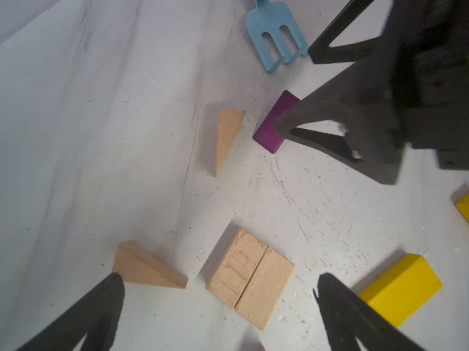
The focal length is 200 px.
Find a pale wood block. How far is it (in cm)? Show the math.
Position in the image: (255, 306)
Opposite edges: (249, 280), (280, 296)
Size in pixels = sqrt((280 - 249)^2 + (296 - 280)^2) = 35 px
Physical size: about 3.0 cm
Depth = focal length * physical size / size in pixels = 200 * 3.0 / 35 = 17.1 cm
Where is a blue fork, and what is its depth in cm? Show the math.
Position in the image: (271, 16)
Opposite edges: (252, 41), (295, 20)
Size in pixels = sqrt((295 - 252)^2 + (41 - 20)^2) = 48 px
Physical size: about 6.2 cm
Depth = focal length * physical size / size in pixels = 200 * 6.2 / 48 = 25.8 cm
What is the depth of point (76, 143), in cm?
20.6
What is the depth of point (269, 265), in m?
0.178
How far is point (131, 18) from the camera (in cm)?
24.3
